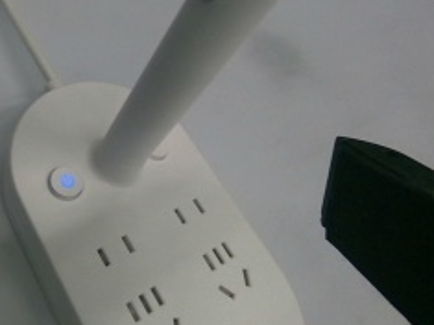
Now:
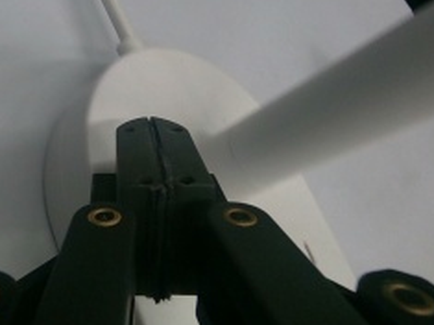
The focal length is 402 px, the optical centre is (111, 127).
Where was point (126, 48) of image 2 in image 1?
[50, 89]
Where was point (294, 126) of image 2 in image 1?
[126, 129]
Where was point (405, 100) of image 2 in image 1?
[164, 104]
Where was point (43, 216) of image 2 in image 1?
[6, 217]
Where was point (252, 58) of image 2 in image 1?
hidden
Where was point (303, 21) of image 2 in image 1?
hidden
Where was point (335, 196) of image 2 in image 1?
[272, 154]
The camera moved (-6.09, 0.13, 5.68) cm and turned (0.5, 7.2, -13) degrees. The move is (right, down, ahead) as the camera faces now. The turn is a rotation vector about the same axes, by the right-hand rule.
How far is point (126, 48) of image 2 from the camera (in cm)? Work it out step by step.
Same point in image 1: (50, 89)
Lens distortion: small
With the camera's turn undone = (50, 89) rotated by (-0.5, -7.2, 13) degrees = (8, 73)
Parallax in x = 8 − 126 = -118 px
Pixels from centre = 8 − 111 = -103 px
Depth = (focal length × move right − pixels from centre × move ahead) ÷ parallax = (402 × (-6.09) − (-103) × 5.68) ÷ (-118) = (-2448.18 − (-585.04)) ÷ (-118) = -1863.14 ÷ (-118) = 15.8 cm
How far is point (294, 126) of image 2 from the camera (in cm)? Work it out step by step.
Same point in image 1: (126, 129)
Lens distortion: small
With the camera's turn undone = (126, 129) rotated by (-0.5, -7.2, 13) degrees = (75, 130)
Parallax in x = 75 − 294 = -219 px
Pixels from centre = 75 − 111 = -36 px
Depth = (focal length × move right − pixels from centre × move ahead) ÷ parallax = (402 × (-6.09) − (-36) × 5.68) ÷ (-219) = (-2448.18 − (-204.48)) ÷ (-219) = -2243.7 ÷ (-219) = 10.2 cm
